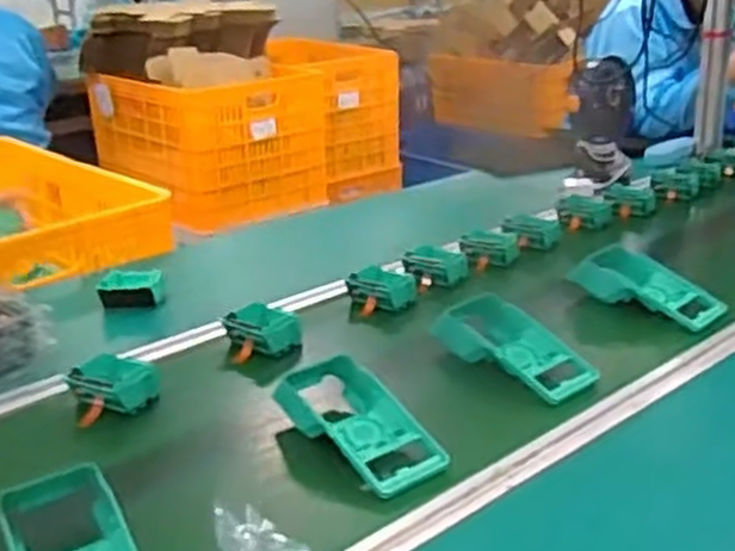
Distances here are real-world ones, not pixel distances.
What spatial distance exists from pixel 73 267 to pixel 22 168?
0.558m

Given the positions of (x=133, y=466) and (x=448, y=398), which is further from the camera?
(x=448, y=398)

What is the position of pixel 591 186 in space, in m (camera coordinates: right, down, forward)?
(0.409, -0.163, 1.592)

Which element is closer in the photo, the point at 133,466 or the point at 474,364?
the point at 133,466

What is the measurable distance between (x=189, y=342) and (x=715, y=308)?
0.651 metres

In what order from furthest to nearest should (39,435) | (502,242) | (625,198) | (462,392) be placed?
(625,198)
(502,242)
(462,392)
(39,435)

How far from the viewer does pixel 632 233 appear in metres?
1.553

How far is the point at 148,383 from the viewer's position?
0.930 meters

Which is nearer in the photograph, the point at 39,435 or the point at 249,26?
the point at 39,435

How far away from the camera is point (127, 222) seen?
4.601 ft

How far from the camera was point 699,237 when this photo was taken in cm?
176.2

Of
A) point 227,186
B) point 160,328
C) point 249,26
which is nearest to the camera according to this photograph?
point 160,328

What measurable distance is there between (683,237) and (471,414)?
3.206 feet

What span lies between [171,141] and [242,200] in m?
0.270

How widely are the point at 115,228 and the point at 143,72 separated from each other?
1.391m

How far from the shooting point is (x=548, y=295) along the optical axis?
118.5 cm

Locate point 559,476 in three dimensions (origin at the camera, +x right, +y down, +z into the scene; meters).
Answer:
(0.186, 0.195, 0.854)

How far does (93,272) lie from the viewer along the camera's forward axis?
1.334 m

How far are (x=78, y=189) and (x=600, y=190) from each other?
0.989 metres

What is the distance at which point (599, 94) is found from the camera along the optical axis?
162.2cm

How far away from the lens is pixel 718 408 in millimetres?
903

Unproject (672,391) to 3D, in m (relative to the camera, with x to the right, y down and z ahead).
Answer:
(0.318, 0.121, 0.915)

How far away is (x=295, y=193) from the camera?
8.364ft
